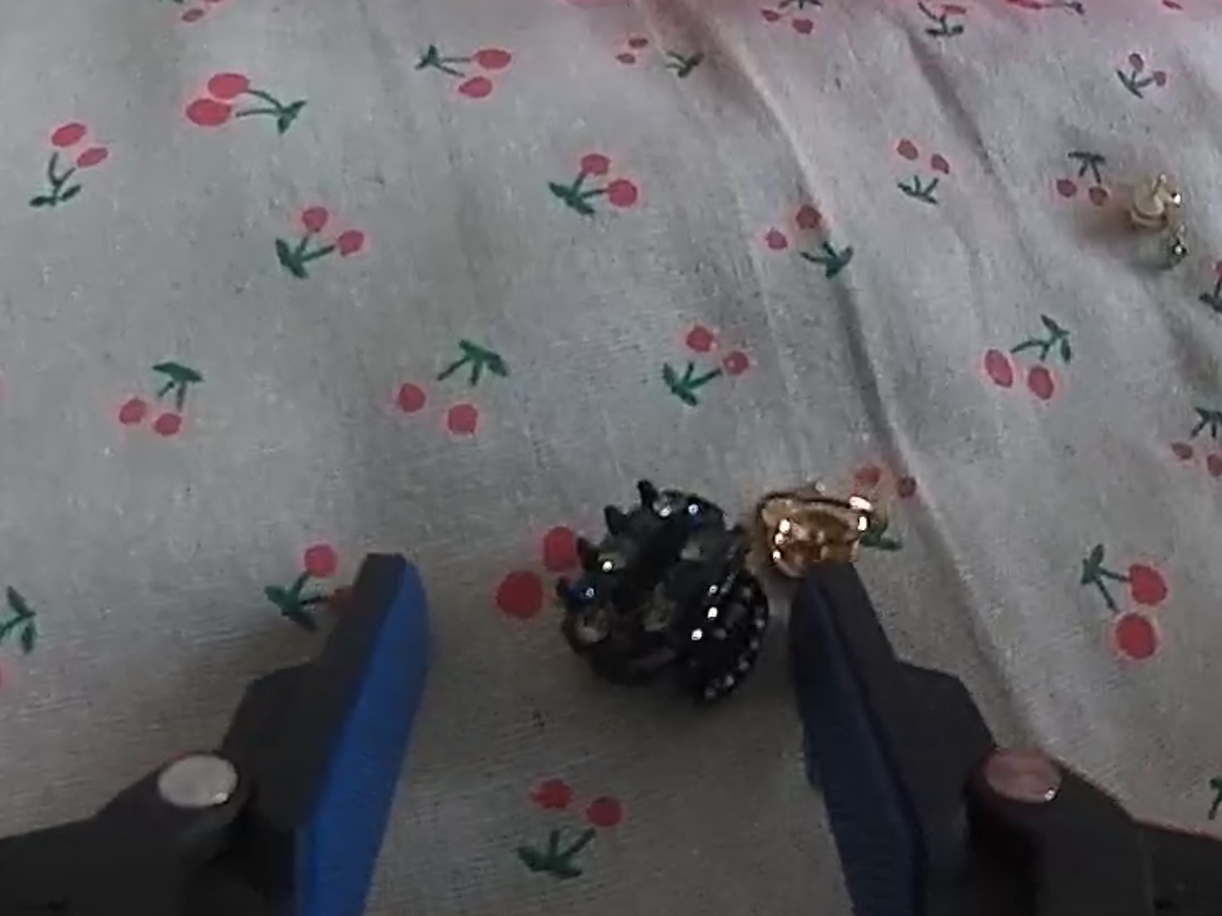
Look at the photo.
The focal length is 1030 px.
**Question:** How wide is the black charm at (659,594), so I know how far to open the claw? Reply in plain English.
**Answer:** I'd estimate 0.9 inches.

